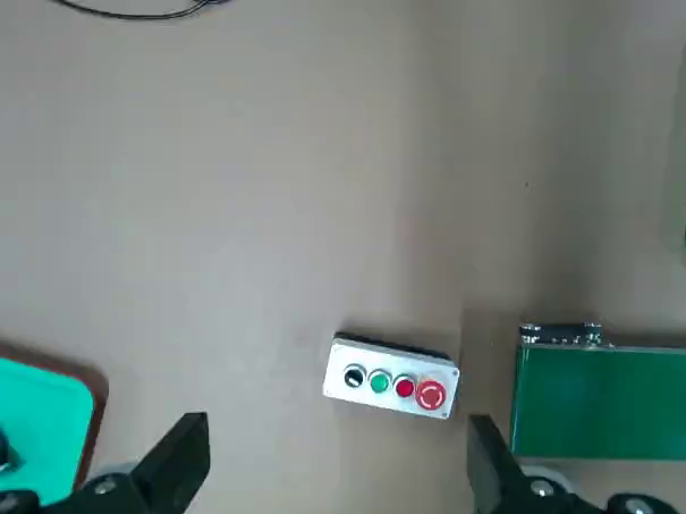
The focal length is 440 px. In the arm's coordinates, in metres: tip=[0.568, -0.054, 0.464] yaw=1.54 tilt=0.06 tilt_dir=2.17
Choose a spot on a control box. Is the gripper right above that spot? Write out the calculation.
Control box: pixel (383, 375)
Spot straight below the gripper: (347, 284)
Error right in the picture ≈ 0.045 m
Error up in the picture ≈ -0.109 m
Picture right, in the arm's axes = (cos(yaw), sin(yaw)) = (cos(1.54), sin(1.54)) = (0.031, 1.000)
Picture up, in the arm's axes = (-sin(yaw), cos(yaw)) = (-1.000, 0.031)
Move = error right × picture right + error up × picture up = 0.045 × (0.031, 1.000) + (-0.109) × (-1.000, 0.031) = (0.110, 0.042) m
Goal = tip + move = (0.568, -0.054) + (0.110, 0.042) = (0.678, -0.012) m
Length of the move = √(0.110² + 0.042²) = 0.118 m
Lined up (within 0.02 m)? 0.118 ≥ 0.02, so no
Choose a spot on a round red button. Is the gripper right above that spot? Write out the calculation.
Round red button: pixel (429, 392)
Spot straight below the gripper: (347, 284)
Error right in the picture ≈ 0.101 m
Error up in the picture ≈ -0.128 m
Picture right, in the arm's axes = (cos(yaw), sin(yaw)) = (cos(1.54), sin(1.54)) = (0.031, 1.000)
Picture up, in the arm's axes = (-sin(yaw), cos(yaw)) = (-1.000, 0.031)
Move = error right × picture right + error up × picture up = 0.101 × (0.031, 1.000) + (-0.128) × (-1.000, 0.031) = (0.131, 0.097) m
Goal = tip + move = (0.568, -0.054) + (0.131, 0.097) = (0.699, 0.043) m
Length of the move = √(0.131² + 0.097²) = 0.163 m
Lined up (within 0.02 m)? 0.163 ≥ 0.02, so no
